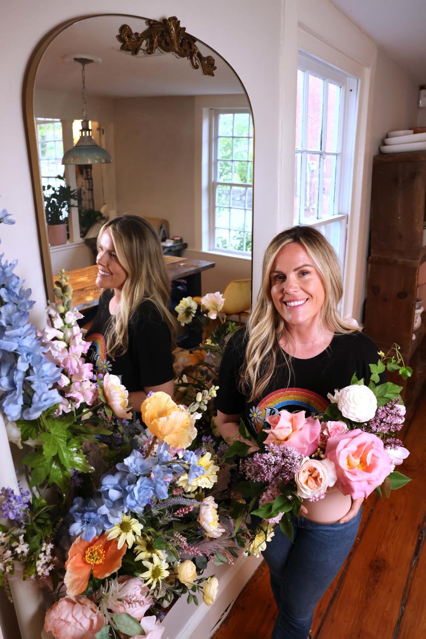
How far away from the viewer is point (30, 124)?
0.98 meters

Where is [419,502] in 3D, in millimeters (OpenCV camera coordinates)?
(1123, 996, 2631)

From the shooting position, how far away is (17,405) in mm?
869

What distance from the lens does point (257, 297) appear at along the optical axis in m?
1.89

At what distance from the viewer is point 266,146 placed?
6.20 ft

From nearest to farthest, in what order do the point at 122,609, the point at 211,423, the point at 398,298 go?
the point at 122,609, the point at 211,423, the point at 398,298

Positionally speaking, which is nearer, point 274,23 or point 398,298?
point 274,23

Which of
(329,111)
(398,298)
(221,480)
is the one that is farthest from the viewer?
(398,298)

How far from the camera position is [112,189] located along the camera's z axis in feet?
4.06

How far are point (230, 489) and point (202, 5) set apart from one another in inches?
56.8

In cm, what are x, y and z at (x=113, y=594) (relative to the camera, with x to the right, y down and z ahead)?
(-21, 57, 100)

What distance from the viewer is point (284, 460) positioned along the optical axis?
108cm

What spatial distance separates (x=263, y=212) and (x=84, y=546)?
141 centimetres

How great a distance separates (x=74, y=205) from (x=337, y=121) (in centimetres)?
222

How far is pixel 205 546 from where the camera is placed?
4.13ft

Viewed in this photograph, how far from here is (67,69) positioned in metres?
1.06

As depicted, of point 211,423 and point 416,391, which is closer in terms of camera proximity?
point 211,423

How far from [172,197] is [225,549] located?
3.33 feet

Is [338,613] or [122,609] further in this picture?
[338,613]

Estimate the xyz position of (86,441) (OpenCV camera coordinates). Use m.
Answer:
(-0.32, 0.31, 1.22)

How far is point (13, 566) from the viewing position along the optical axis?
0.97 metres

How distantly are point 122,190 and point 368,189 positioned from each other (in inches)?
98.1

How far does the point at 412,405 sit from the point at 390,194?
1.57 metres
